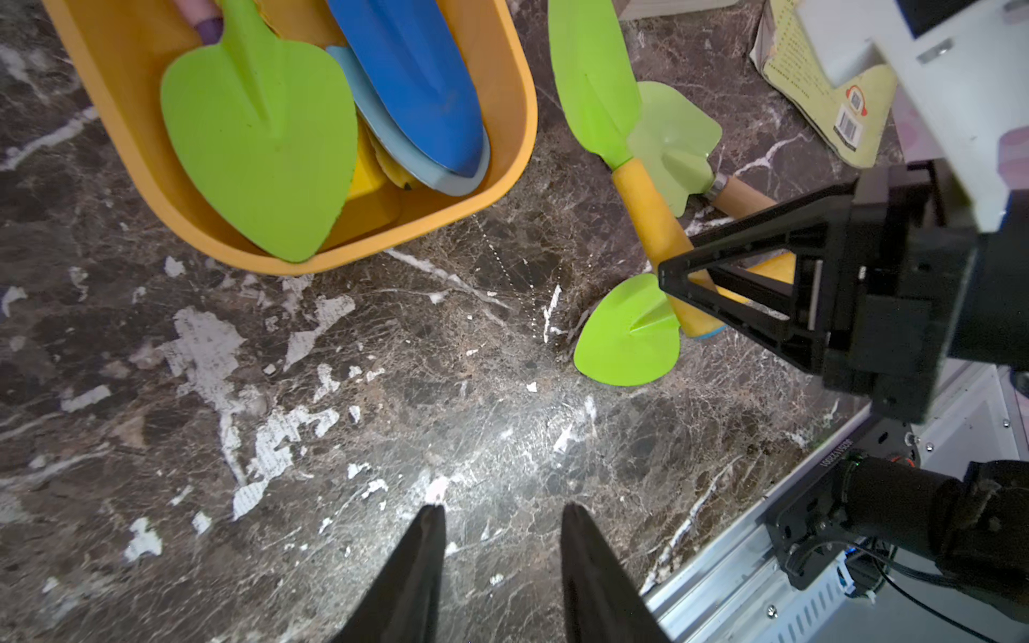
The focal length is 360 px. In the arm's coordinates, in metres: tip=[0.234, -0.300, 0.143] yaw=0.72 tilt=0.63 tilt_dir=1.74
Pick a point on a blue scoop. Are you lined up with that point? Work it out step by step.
Blue scoop: at (411, 83)
Where the gripper would land if lowered vertically: (427, 421)
Gap right in the image ≈ -0.015 m
Gap up in the image ≈ 0.166 m
Image right, in the arm's axes = (cos(yaw), sin(yaw)) = (cos(0.72), sin(0.72)) = (0.752, 0.659)
Image up, in the arm's axes = (-sin(yaw), cos(yaw)) = (-0.659, 0.752)
Move = gap right · image right + gap up · image up = -0.015 · (0.752, 0.659) + 0.166 · (-0.659, 0.752) = (-0.121, 0.115) m
Goal = tip + move = (0.234, -0.300) + (-0.121, 0.115) = (0.113, -0.185) m
Distance to move = √((-0.121)² + 0.115²) = 0.167 m
Lined up (within 0.02 m)? 0.167 ≥ 0.02, so no
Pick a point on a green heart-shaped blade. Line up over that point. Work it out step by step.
Green heart-shaped blade: at (261, 127)
Where the gripper would land if lowered vertically: (427, 421)
Gap right in the image ≈ -0.077 m
Gap up in the image ≈ 0.130 m
Image right, in the arm's axes = (cos(yaw), sin(yaw)) = (cos(0.72), sin(0.72)) = (0.752, 0.659)
Image up, in the arm's axes = (-sin(yaw), cos(yaw)) = (-0.659, 0.752)
Move = gap right · image right + gap up · image up = -0.077 · (0.752, 0.659) + 0.130 · (-0.659, 0.752) = (-0.144, 0.047) m
Goal = tip + move = (0.234, -0.300) + (-0.144, 0.047) = (0.090, -0.253) m
Distance to move = √((-0.144)² + 0.047²) = 0.151 m
Lined up before the move (within 0.02 m)? 0.151 ≥ 0.02, so no
